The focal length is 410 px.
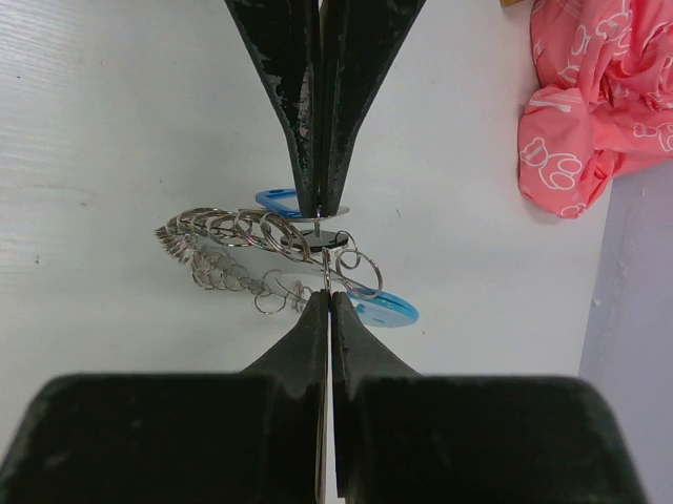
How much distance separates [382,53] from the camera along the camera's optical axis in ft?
0.278

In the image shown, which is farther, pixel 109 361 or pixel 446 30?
pixel 446 30

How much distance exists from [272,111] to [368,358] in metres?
0.243

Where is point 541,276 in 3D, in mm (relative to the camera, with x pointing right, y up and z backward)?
(254, -29, -506)

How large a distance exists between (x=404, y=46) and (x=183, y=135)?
202 mm

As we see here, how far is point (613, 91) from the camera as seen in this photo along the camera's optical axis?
17.91 inches

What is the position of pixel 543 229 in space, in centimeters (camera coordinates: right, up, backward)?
(25.0, 2.9, -49.4)

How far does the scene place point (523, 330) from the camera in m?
0.502

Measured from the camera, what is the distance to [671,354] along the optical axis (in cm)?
53.0

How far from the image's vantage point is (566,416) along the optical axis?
0.032 meters

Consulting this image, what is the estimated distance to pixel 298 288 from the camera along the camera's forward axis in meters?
0.318

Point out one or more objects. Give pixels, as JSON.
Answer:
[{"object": "rings", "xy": [222, 225]}, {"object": "black disc", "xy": [328, 239]}, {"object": "blue segment", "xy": [384, 307]}]

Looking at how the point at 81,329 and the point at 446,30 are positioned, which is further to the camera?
the point at 446,30

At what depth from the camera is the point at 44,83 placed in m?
0.220

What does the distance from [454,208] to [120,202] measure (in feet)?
0.964

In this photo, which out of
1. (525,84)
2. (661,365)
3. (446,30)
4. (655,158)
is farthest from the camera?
(661,365)

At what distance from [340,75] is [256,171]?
210 mm

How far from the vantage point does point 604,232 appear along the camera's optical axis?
0.579 metres
